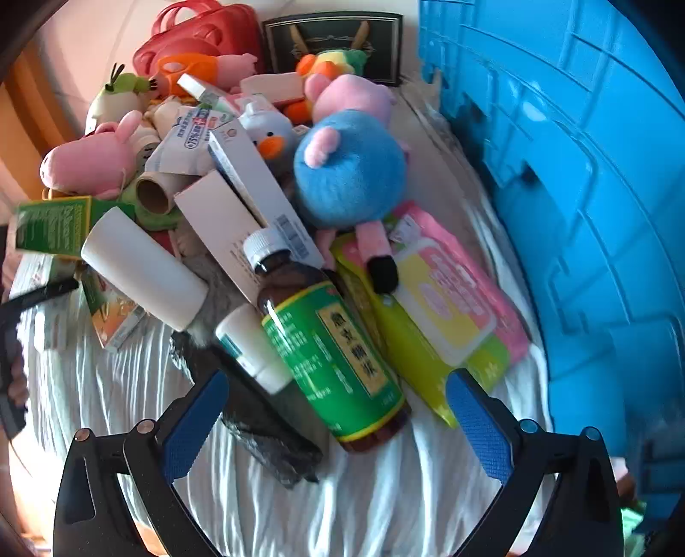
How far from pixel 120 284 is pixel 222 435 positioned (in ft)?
0.440

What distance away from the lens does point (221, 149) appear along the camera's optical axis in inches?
6.04

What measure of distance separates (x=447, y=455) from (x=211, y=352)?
18.6cm

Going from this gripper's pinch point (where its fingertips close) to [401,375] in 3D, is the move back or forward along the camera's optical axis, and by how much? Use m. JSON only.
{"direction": "forward", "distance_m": 0.047}

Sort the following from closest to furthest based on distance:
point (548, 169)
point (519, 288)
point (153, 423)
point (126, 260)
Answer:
point (153, 423), point (548, 169), point (126, 260), point (519, 288)

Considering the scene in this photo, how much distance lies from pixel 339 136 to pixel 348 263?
93mm

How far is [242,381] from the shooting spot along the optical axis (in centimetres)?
16.8

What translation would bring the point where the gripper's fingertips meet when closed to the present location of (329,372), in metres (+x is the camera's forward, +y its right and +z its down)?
(0.004, -0.006, 0.005)

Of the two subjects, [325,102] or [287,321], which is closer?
[287,321]

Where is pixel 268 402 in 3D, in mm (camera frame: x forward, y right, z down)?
(169, -48, 77)

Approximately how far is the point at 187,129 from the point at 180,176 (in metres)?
0.050

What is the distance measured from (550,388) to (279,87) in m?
0.460

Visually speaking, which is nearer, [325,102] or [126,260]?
[126,260]

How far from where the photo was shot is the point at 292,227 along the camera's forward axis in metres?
0.183

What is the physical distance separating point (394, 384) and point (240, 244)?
0.138 meters

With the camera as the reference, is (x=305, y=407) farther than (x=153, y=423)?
Yes

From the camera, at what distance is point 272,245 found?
159 mm

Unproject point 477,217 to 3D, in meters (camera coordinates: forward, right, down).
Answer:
(0.229, 0.139, -0.074)

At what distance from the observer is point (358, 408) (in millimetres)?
130

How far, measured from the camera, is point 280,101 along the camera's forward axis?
11.45 inches

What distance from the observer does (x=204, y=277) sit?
0.177 metres

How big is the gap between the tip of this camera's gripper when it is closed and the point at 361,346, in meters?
0.019

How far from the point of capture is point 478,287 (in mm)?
189

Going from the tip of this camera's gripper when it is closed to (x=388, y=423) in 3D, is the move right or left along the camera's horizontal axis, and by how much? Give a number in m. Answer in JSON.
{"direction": "right", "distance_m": 0.027}

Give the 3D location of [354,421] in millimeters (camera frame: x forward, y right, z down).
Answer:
(129, 9, 70)

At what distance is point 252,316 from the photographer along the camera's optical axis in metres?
0.169

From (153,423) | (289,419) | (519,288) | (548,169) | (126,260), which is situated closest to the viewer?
(153,423)
